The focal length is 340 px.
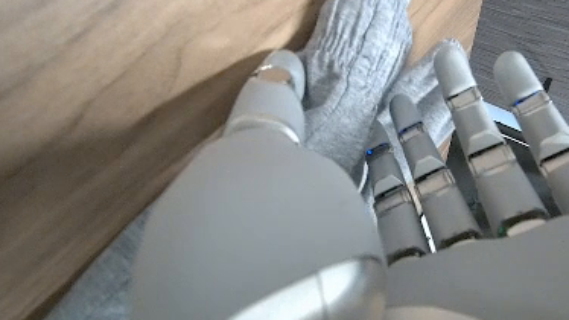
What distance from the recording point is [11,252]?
11.2 cm

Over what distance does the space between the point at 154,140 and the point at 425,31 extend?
21.6 centimetres

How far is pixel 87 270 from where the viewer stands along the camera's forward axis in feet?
0.399

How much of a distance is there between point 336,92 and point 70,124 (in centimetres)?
7.8

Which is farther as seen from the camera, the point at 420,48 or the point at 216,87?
the point at 420,48

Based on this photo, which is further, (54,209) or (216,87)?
(216,87)

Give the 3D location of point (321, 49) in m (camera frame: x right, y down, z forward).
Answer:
(0.015, -0.038, 0.127)

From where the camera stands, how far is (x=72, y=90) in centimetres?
10.5

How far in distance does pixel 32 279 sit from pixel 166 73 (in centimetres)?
6.7

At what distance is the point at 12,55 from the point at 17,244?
0.048 meters

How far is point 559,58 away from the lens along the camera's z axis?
1.041 meters

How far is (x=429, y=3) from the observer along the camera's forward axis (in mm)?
237

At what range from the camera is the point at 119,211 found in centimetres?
13.0

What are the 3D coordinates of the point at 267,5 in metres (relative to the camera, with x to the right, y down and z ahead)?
(-0.005, -0.055, 0.136)

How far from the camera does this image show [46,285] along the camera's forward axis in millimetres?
121

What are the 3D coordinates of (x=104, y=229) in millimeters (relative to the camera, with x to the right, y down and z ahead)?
(-56, 21, 128)

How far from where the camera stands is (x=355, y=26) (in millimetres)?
123

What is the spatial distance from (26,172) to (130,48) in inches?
1.56

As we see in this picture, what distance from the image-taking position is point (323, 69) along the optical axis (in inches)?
4.96

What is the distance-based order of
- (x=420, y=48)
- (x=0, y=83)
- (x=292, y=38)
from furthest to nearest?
(x=420, y=48) > (x=292, y=38) > (x=0, y=83)

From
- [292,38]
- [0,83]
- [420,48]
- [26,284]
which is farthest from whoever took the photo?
[420,48]

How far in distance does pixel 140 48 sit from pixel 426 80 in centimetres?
10.4

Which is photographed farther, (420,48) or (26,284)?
(420,48)
